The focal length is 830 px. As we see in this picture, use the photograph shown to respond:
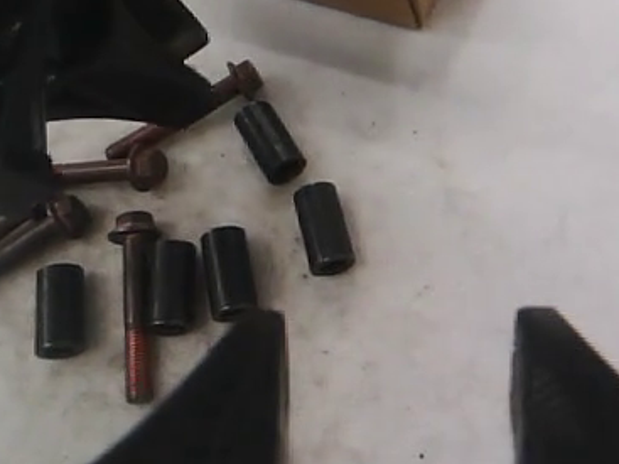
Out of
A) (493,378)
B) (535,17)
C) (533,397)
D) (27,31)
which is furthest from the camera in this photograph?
(535,17)

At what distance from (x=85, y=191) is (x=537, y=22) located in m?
0.211

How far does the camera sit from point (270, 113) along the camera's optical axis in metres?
0.349

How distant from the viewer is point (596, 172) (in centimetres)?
31.4

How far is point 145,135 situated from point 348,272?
0.370ft

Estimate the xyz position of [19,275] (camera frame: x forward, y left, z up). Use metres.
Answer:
(0.369, 0.121, -0.017)

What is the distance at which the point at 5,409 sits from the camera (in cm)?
34.9

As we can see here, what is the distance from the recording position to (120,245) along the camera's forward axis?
36.2 cm

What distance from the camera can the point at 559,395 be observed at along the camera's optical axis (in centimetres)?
9.3

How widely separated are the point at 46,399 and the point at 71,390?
0.010 metres

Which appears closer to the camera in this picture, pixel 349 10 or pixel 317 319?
pixel 317 319

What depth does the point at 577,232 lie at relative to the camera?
0.308 m

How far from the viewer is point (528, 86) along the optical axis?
13.15 inches

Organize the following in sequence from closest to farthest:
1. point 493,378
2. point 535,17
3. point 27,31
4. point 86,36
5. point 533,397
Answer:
point 533,397 < point 27,31 < point 86,36 < point 493,378 < point 535,17

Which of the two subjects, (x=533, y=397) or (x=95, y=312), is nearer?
(x=533, y=397)

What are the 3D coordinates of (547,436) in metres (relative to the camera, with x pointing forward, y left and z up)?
(0.099, -0.028, -0.024)

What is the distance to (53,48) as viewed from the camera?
255 millimetres

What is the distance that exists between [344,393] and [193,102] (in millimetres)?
122

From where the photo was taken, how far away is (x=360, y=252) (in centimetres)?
33.0

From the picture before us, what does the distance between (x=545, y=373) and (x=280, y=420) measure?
37 mm

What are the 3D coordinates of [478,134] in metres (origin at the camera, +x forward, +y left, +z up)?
(0.333, -0.069, 0.040)

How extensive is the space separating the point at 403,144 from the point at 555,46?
7.8 cm
